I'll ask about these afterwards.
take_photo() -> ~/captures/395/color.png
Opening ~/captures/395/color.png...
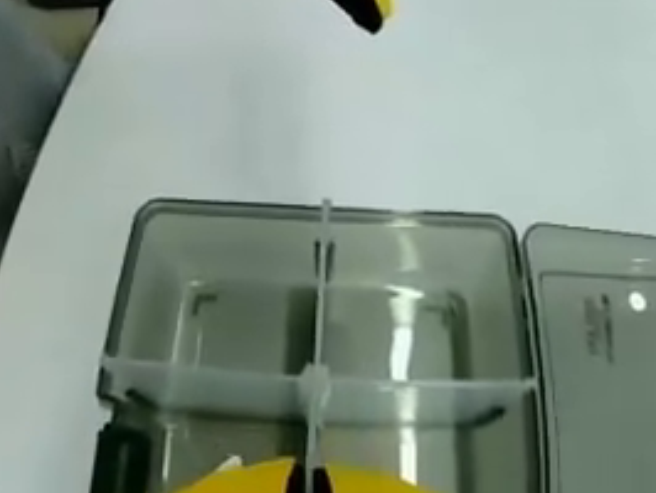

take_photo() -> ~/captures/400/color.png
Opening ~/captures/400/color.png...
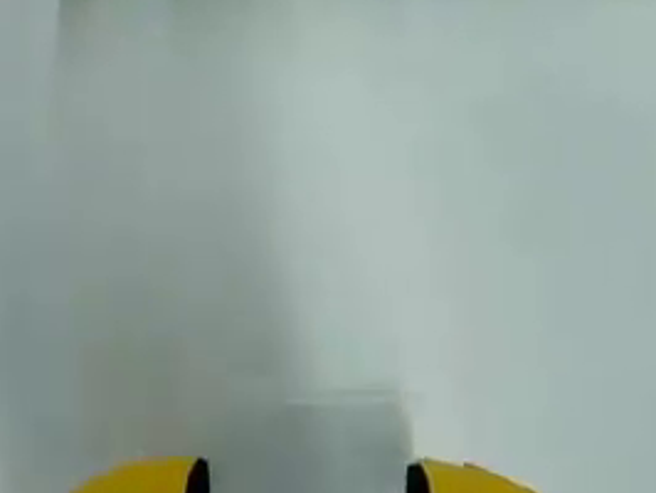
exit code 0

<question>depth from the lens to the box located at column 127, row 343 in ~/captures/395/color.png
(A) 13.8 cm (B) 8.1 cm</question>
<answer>(A)</answer>
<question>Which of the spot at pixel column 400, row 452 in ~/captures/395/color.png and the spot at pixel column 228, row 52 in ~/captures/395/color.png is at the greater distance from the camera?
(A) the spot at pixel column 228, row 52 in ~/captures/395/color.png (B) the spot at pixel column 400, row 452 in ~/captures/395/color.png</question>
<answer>(A)</answer>
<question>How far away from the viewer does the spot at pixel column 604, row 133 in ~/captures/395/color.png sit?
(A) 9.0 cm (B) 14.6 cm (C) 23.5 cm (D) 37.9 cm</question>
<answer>(C)</answer>
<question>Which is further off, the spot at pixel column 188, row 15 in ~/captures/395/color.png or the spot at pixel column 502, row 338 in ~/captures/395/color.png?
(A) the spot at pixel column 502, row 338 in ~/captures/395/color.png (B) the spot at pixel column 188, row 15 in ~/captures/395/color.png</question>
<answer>(B)</answer>
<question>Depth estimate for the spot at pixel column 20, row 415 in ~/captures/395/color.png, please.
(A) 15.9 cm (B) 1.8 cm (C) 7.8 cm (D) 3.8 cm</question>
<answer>(A)</answer>
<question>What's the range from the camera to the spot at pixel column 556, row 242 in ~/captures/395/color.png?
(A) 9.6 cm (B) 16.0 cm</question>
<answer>(B)</answer>
